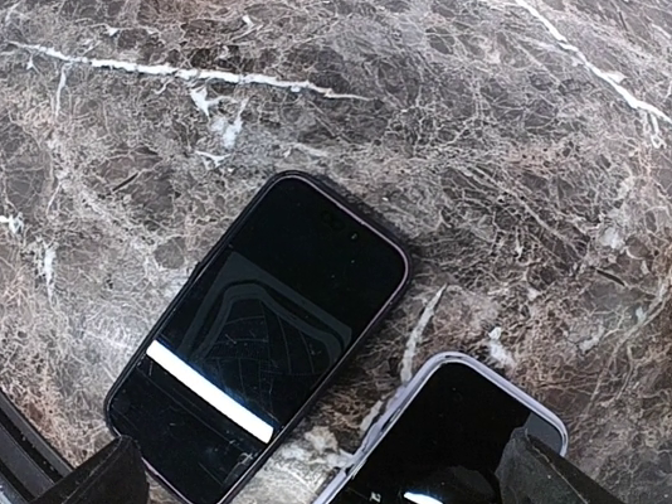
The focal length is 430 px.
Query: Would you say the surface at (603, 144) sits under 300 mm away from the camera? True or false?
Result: true
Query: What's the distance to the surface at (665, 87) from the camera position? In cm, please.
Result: It's about 19.1 cm away.
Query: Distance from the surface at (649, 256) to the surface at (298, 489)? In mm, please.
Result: It's about 200 mm.
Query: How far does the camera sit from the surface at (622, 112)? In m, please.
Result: 0.190 m from the camera.
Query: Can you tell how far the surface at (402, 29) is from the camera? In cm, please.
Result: About 20.8 cm.
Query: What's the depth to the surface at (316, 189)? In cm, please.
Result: 18.2 cm, roughly.
